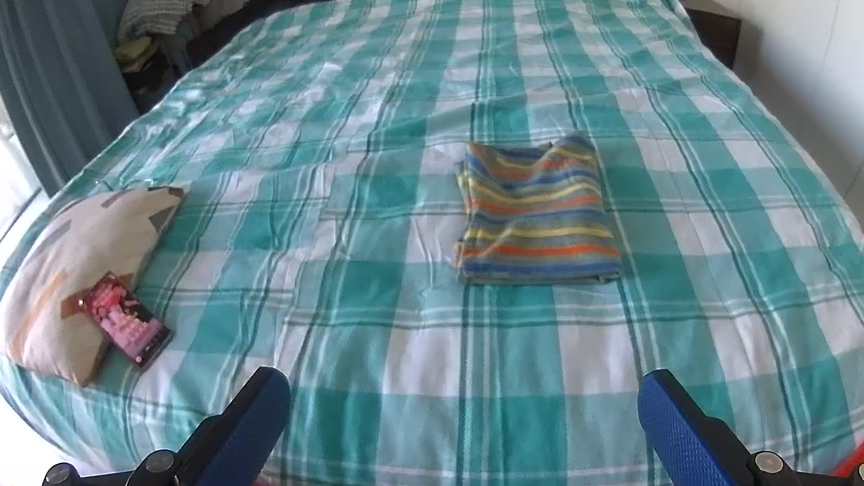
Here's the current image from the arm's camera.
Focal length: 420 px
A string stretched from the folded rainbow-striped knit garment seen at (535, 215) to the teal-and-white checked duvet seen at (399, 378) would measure 256 millimetres.
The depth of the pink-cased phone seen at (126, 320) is 421 millimetres.
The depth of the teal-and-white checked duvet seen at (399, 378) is 386 millimetres.
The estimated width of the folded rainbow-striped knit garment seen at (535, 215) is 171 millimetres.
